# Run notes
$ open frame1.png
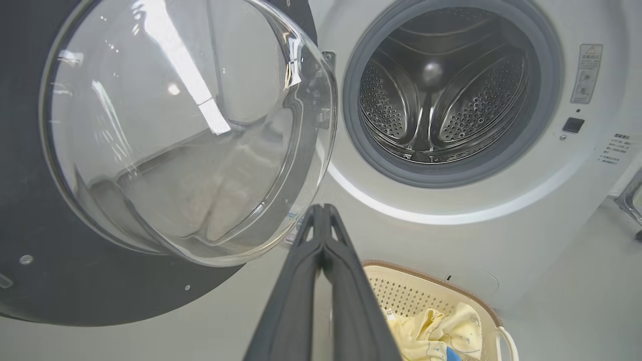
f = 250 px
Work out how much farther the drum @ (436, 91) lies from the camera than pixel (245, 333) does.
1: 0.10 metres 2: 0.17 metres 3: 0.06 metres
2
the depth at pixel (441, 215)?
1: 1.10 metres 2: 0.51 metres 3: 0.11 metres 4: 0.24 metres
2
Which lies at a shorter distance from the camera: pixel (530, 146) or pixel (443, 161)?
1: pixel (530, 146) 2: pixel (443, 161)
1
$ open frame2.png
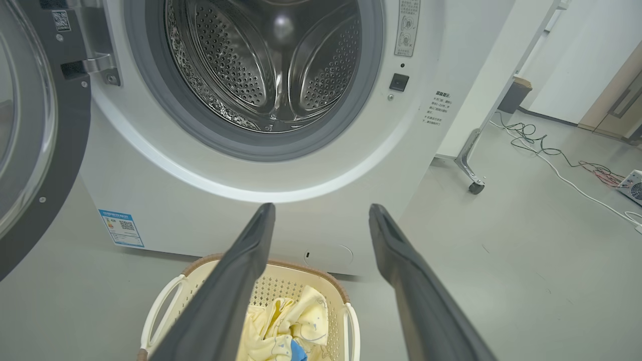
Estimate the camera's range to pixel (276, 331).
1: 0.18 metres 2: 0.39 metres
2
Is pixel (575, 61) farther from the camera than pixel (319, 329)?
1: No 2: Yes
2
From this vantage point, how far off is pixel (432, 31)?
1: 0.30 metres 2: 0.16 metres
1
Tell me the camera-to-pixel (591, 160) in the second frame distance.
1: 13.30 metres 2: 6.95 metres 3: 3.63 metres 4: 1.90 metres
4
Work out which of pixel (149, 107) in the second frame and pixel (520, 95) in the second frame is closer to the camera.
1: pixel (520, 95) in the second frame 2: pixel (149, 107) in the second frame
2
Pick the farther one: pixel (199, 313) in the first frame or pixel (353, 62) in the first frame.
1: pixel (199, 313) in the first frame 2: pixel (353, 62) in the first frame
1
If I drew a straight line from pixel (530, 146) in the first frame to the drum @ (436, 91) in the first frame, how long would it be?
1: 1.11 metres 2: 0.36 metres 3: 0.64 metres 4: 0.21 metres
2
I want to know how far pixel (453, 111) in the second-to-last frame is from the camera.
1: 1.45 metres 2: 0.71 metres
2
